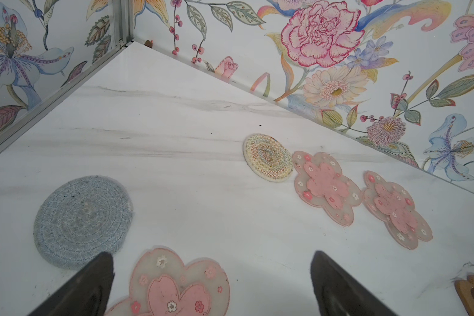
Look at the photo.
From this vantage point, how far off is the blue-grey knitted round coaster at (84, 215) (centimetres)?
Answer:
25.8
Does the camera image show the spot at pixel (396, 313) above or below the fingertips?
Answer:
below
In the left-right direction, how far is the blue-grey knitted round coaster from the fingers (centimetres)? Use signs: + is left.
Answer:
15.8
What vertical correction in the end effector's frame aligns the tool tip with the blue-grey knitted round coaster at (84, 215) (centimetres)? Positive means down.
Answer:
9.9
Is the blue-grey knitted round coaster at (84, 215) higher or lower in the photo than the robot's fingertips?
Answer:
higher
